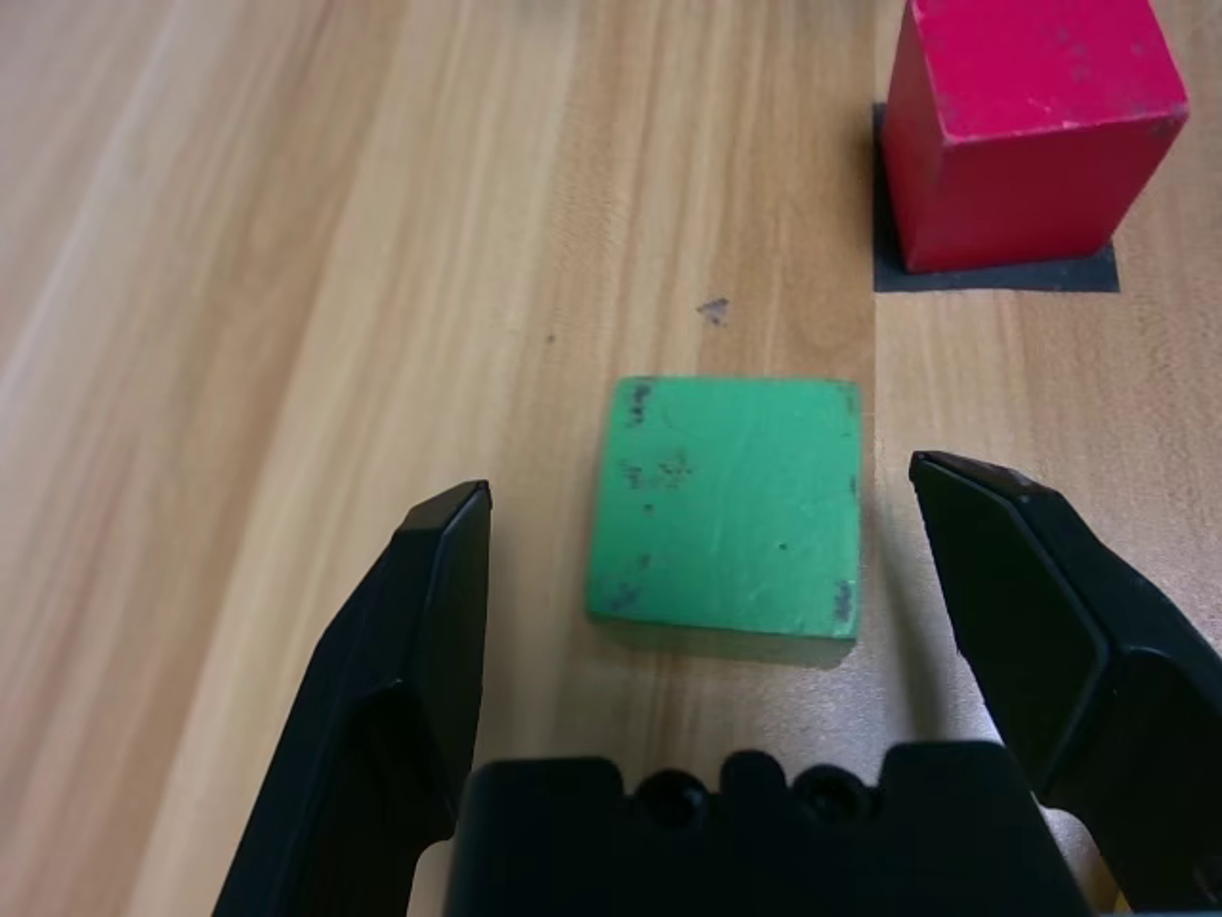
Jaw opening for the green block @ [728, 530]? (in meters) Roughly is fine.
roughly 0.04 meters
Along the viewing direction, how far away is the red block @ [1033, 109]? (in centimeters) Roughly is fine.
roughly 14 centimeters
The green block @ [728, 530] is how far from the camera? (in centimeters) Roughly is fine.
roughly 12 centimeters
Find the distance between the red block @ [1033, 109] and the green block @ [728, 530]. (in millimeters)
roughly 97 millimeters
